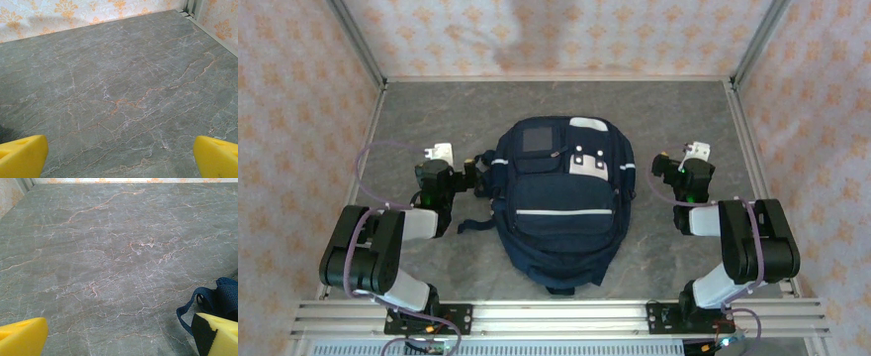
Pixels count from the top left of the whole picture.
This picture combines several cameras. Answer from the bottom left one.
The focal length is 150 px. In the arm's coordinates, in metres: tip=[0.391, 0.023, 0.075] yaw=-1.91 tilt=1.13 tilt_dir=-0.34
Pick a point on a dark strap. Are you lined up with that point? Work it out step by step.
Dark strap: at (203, 302)
Where the gripper would land, going straight down: (121, 343)
Gap right in the picture ≈ 0.092 m
Gap up in the picture ≈ 0.039 m
Picture right, in the arm's axes = (cos(yaw), sin(yaw)) = (cos(-1.91), sin(-1.91)) = (-0.333, -0.943)
Picture up, in the arm's axes = (-sin(yaw), cos(yaw)) = (0.943, -0.333)
Move = gap right × picture right + gap up × picture up = 0.092 × (-0.333, -0.943) + 0.039 × (0.943, -0.333) = (0.006, -0.100) m
Goal = tip + move = (0.391, 0.023) + (0.006, -0.100) = (0.397, -0.077) m
Length of the move = √(0.006² + (-0.100)²) = 0.100 m
Lined up (within 0.02 m)? 0.100 ≥ 0.02, so no
